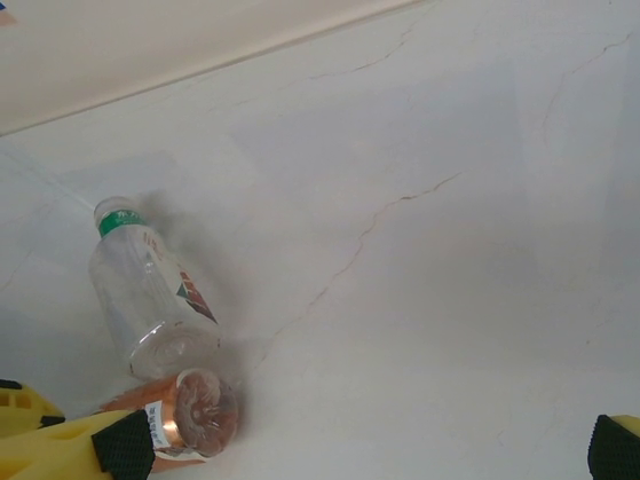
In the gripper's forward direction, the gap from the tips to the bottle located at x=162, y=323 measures 18 centimeters.
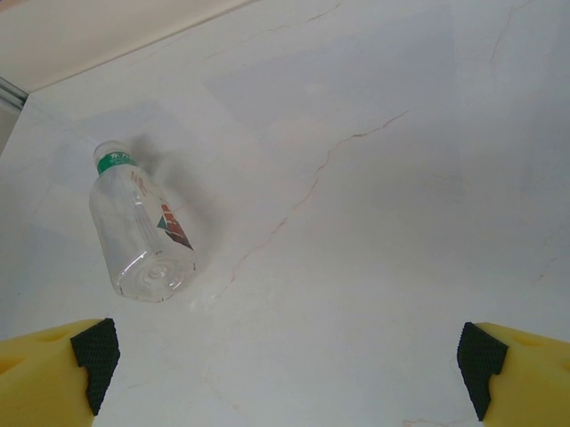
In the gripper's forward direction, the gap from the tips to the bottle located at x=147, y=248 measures 16 centimeters.
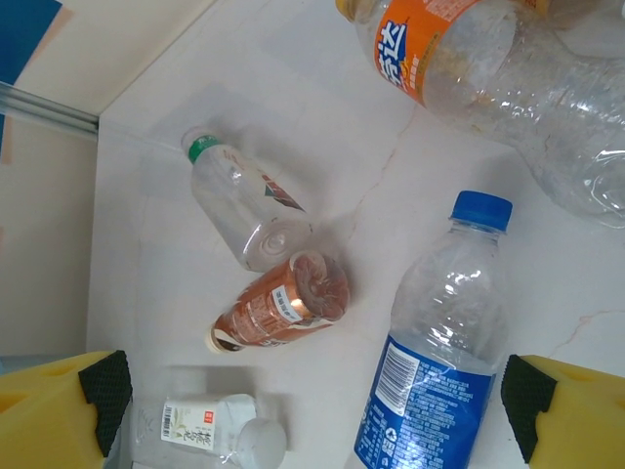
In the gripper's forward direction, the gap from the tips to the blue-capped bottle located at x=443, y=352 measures 9 centimeters.
